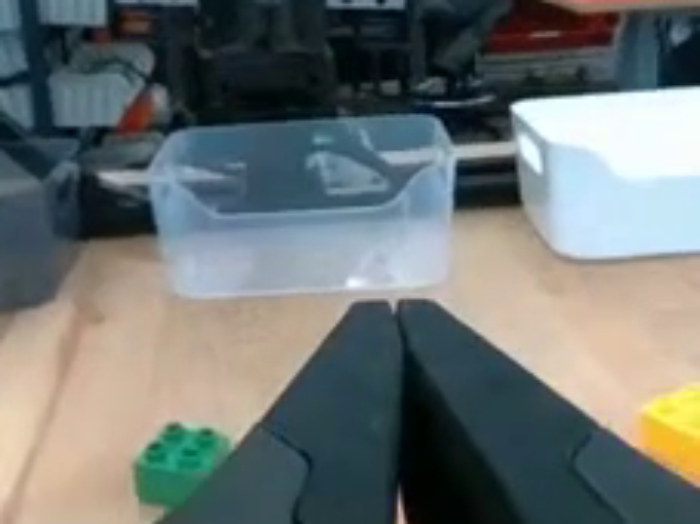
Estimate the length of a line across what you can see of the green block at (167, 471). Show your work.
Real span ≈ 3.8 cm
Endpoints: (141, 501), (207, 428)
Span in the image = √((207 − 141)² + (501 − 428)²) = 98 px
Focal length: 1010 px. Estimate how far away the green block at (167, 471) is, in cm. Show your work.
Depth = focal length × real span / span in the image = 1010 × 3.8 / 98 = 39.2 cm
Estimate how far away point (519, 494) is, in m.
0.064
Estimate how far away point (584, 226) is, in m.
0.605
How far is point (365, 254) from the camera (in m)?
0.579
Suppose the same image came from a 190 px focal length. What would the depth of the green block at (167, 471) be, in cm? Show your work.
Depth = focal length × real span / span in the image = 190 × 3.8 / 98 = 7.4 cm
